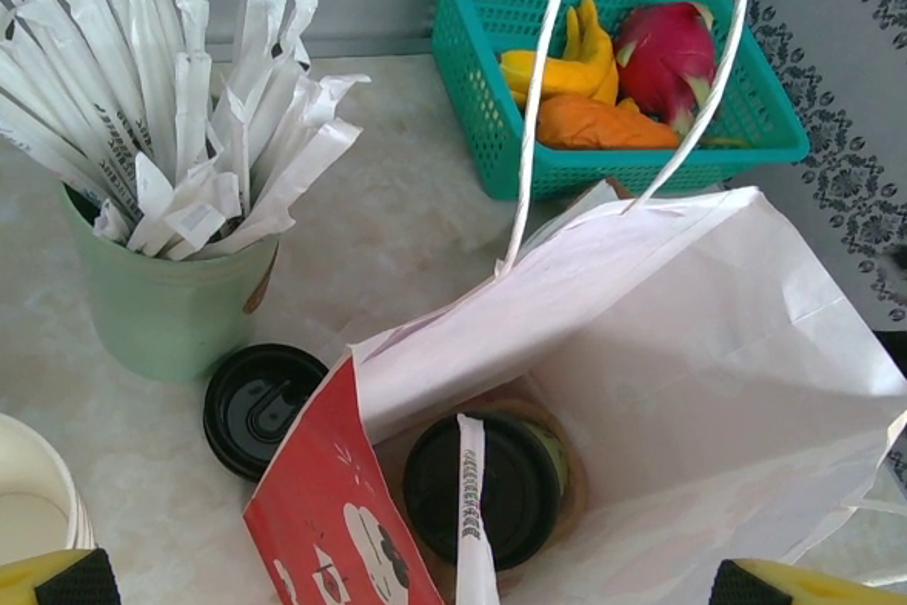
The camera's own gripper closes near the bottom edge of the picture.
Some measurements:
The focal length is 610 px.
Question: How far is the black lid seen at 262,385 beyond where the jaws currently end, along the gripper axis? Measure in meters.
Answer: Still 0.287m.

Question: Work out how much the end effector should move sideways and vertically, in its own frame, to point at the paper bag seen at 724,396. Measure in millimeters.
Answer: To center the paper bag seen at 724,396 on the tool axis, the gripper moves 158mm right and 77mm down.

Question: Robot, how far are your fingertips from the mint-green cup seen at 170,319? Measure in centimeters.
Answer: 26.5cm from the fingertips.

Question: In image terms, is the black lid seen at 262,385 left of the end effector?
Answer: Yes

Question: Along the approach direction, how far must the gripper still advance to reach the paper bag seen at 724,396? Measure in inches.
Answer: 7.9in forward.

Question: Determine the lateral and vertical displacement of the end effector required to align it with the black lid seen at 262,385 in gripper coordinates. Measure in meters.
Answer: It's 0.100m left and 0.118m down in the gripper's frame.

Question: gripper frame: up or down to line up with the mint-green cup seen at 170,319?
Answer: You'd move down.

